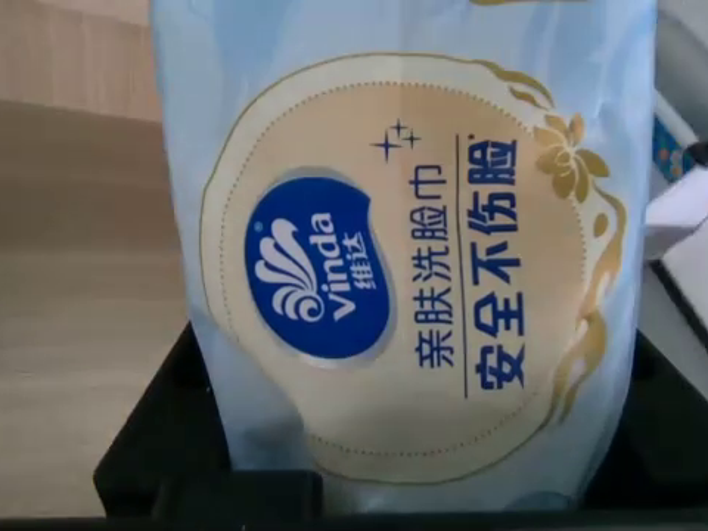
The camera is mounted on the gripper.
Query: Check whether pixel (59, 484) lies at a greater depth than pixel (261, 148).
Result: Yes.
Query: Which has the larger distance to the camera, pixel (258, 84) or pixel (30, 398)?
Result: pixel (30, 398)
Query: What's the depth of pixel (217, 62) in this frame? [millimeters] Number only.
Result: 60
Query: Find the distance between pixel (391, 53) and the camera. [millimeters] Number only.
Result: 57
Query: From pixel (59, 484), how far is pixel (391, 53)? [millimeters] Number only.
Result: 459
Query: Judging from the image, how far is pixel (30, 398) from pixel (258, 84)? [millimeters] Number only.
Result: 459
